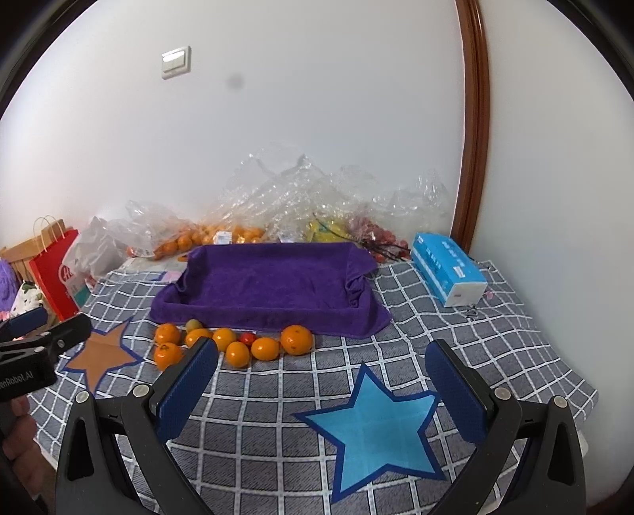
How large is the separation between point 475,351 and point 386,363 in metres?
0.138

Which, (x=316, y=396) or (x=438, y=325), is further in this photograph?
(x=438, y=325)

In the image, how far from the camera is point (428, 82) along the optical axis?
1.473 feet

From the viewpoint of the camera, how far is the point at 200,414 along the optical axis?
0.218 meters

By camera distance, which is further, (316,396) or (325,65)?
(325,65)

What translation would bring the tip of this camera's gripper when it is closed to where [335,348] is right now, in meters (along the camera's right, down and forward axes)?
(0.018, 0.069, 0.188)

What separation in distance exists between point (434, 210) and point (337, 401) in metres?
0.523

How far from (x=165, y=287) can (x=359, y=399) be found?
35.7cm

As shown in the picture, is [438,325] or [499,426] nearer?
[499,426]

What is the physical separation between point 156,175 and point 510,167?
0.925 metres

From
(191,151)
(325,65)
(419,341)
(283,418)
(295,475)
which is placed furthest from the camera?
(191,151)

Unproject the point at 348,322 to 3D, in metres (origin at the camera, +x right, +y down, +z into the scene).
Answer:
(0.037, 0.073, 0.335)

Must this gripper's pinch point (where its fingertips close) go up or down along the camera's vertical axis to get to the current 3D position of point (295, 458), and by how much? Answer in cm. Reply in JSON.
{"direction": "down", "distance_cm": 15.1}

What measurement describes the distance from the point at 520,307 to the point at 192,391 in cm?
55.0

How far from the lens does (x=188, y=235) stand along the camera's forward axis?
1.868 feet

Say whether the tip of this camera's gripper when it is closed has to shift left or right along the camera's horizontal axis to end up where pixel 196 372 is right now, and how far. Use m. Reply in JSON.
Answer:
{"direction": "left", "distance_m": 0.052}

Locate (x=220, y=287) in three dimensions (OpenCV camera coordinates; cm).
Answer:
(-18.9, 3.2, 42.9)

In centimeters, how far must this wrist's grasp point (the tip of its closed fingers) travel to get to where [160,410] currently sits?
9.1

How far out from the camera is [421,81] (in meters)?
0.449

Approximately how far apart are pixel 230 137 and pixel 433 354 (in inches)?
24.41

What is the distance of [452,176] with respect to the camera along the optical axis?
0.590 meters

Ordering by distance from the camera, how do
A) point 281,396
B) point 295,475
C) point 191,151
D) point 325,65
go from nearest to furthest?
point 295,475 < point 281,396 < point 325,65 < point 191,151

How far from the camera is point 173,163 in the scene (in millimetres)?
527

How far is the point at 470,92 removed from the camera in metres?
0.432

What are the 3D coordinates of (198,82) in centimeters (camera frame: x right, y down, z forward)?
(-31.0, -47.1, 42.0)

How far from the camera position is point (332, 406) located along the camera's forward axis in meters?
0.244

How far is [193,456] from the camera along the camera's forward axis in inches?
6.88
